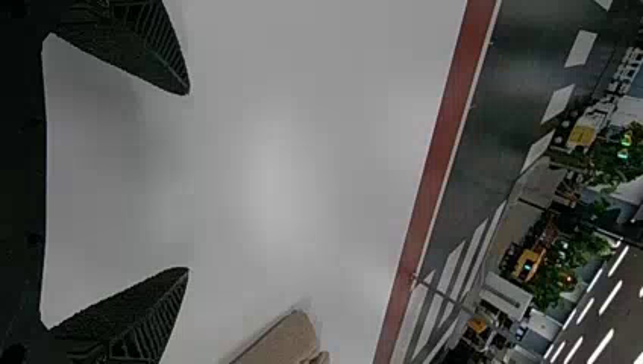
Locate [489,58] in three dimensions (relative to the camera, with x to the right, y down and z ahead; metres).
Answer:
(1.397, -1.021, 2.722)

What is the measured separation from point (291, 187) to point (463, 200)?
3874 mm

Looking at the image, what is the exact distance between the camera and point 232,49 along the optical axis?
0.679 ft

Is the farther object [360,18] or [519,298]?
[519,298]

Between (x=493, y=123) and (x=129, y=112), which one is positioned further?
(x=493, y=123)

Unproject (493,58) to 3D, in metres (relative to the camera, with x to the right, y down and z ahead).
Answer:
(1.475, -1.050, 2.797)

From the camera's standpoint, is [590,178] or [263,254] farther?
[590,178]

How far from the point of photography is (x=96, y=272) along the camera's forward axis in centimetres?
20.0

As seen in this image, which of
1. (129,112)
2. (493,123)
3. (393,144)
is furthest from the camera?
(493,123)

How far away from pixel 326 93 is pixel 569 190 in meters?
10.020

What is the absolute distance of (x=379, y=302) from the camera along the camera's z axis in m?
0.595

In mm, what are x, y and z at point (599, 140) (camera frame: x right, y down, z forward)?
(6445, -936, 7533)

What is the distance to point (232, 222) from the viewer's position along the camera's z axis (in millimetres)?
265

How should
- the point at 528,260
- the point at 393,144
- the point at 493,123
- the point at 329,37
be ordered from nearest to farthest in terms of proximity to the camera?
the point at 329,37
the point at 393,144
the point at 493,123
the point at 528,260

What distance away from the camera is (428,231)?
3.309 m

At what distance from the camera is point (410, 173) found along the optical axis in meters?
0.474

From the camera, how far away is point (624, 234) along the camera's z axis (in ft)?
16.143

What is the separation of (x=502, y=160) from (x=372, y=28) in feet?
15.861

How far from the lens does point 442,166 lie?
2899 millimetres

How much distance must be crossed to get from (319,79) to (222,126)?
0.094m

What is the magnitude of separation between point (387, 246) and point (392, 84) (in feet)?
0.870

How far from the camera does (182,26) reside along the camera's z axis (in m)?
0.181

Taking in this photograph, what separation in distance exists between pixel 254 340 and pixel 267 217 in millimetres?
157
